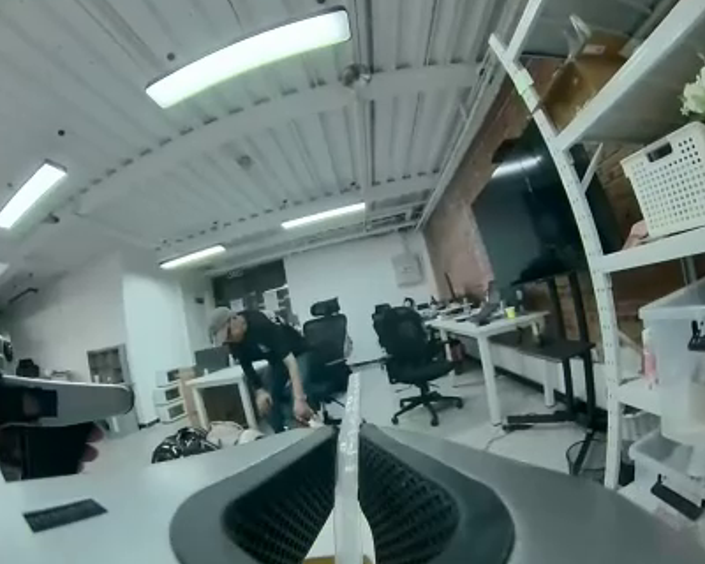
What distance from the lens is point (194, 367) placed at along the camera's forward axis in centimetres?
216.6

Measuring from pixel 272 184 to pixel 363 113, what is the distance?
1445mm

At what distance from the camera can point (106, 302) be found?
3167mm

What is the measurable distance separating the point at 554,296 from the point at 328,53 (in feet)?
7.38

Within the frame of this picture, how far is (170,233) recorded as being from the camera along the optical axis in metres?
3.61

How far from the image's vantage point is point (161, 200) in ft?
9.06

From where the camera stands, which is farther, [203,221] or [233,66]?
[203,221]

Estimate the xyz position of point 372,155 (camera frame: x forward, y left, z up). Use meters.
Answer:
(3.146, -0.252, 1.559)

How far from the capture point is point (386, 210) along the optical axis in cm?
439.8

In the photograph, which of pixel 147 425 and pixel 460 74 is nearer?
pixel 460 74

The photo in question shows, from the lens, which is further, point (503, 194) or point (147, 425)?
point (147, 425)

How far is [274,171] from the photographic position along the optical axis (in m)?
2.98

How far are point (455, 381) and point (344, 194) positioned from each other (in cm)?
296.8

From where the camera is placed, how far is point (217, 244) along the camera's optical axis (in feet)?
11.86

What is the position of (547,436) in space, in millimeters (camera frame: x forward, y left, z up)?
(1300, -1223, -945)

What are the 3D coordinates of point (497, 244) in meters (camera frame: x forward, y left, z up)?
(1.704, -0.995, 0.267)

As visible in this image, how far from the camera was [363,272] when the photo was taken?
4.54 m

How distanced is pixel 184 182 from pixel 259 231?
5.311ft

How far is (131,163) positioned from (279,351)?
2.30 metres

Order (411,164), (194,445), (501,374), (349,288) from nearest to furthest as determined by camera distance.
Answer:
(194,445) → (501,374) → (411,164) → (349,288)

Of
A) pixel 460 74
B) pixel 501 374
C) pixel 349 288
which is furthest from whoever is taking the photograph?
pixel 349 288

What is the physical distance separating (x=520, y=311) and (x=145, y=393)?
4.76 metres

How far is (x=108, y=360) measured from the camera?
2.98 metres
